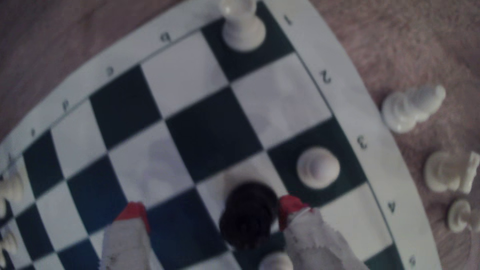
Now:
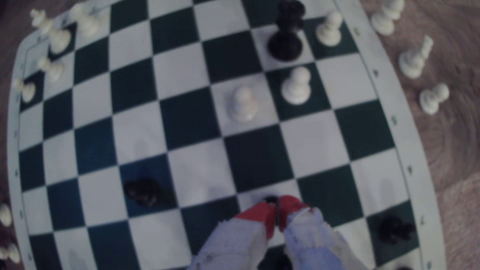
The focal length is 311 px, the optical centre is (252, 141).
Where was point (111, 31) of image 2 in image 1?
[35, 197]
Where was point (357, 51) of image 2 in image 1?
[364, 180]
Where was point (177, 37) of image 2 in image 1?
[105, 211]
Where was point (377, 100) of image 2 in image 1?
[393, 247]
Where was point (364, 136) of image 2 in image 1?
out of view
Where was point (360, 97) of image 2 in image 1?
[370, 254]
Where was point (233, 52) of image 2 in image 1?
[182, 231]
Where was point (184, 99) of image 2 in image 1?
out of view
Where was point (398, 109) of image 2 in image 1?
[419, 247]
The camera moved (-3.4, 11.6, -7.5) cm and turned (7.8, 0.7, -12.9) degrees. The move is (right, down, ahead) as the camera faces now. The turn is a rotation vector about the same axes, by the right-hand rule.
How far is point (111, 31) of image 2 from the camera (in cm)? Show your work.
In image 1: (35, 197)
Lens distortion: too large to triangulate
Depth by eye ≈ 21.9 cm
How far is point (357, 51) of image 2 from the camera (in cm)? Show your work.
In image 1: (364, 180)
Lens distortion: too large to triangulate
Depth by eye ≈ 21.1 cm
